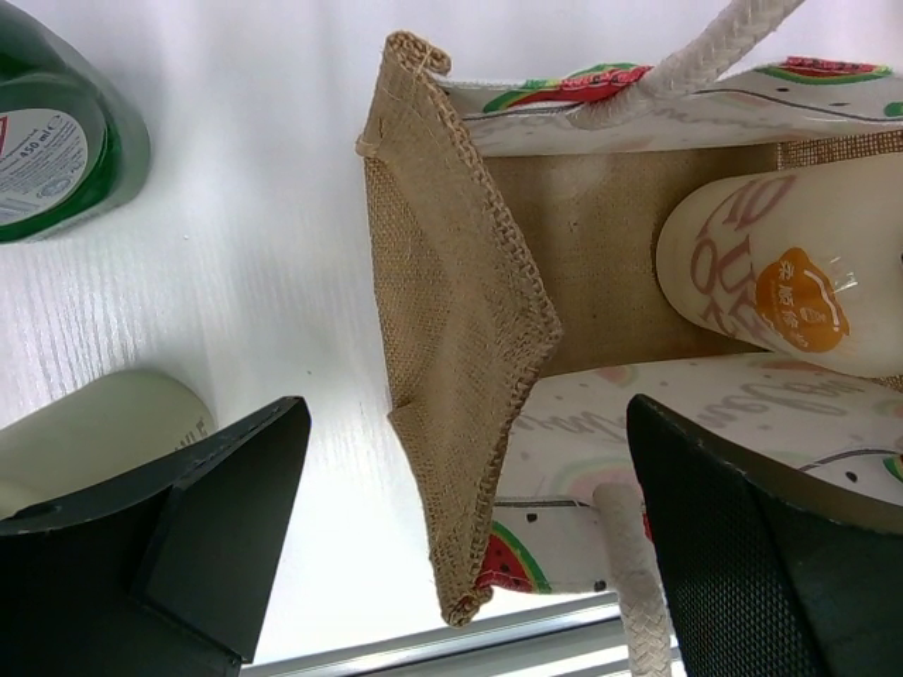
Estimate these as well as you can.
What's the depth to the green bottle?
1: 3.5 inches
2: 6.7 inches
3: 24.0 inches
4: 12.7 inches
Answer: 2
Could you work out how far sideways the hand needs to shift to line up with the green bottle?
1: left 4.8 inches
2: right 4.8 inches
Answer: 1
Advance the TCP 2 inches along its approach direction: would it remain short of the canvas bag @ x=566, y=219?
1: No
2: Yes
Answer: 2
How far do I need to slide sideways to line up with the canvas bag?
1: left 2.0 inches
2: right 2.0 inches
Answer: 2
